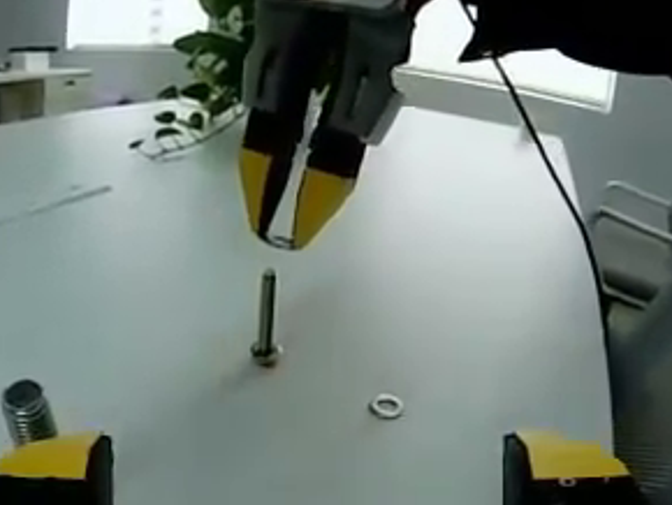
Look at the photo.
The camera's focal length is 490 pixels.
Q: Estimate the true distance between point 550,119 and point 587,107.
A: 7.5 inches.
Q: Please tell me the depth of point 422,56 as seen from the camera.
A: 91.4 inches.
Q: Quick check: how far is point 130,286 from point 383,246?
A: 10.3 inches.
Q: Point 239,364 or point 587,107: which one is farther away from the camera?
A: Point 587,107.
